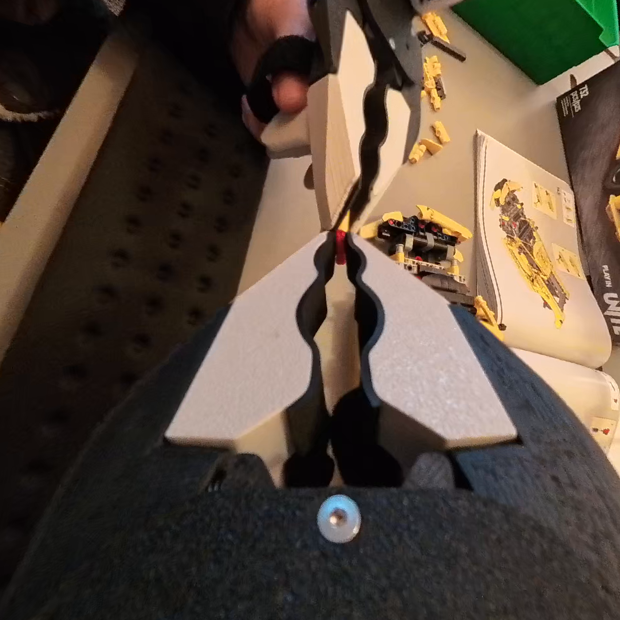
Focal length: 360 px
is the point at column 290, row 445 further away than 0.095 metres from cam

no

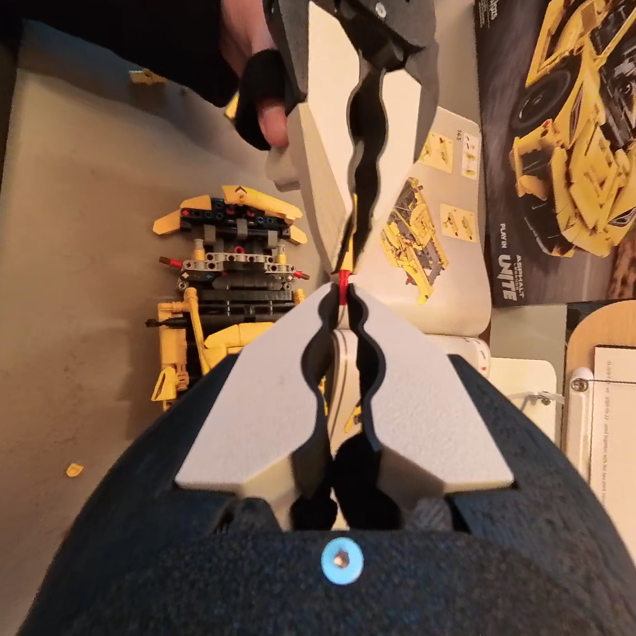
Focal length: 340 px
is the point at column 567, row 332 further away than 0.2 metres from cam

yes

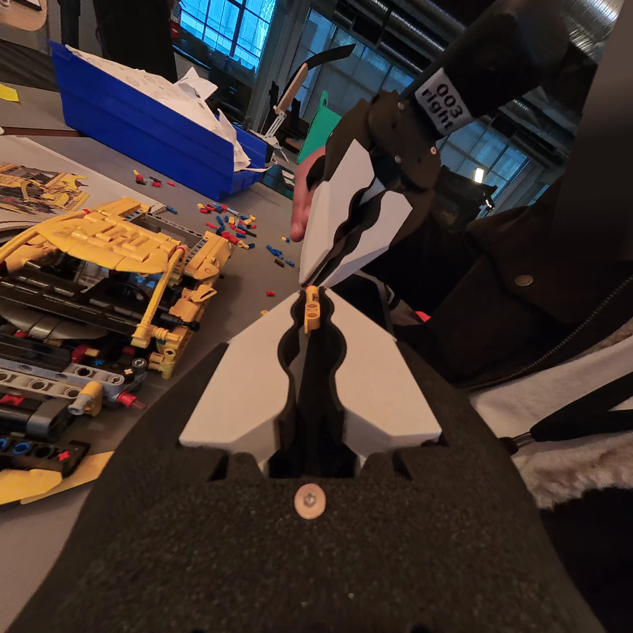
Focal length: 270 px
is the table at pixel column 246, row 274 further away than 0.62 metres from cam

no

